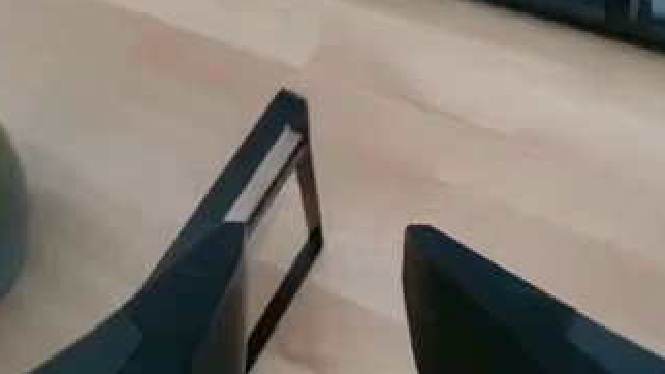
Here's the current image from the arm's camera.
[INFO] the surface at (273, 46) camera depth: 48.9 cm
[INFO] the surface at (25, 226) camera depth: 24.6 cm
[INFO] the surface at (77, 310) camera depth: 25.7 cm
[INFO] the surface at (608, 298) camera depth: 40.9 cm
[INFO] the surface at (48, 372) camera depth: 6.0 cm
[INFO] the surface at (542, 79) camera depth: 47.3 cm
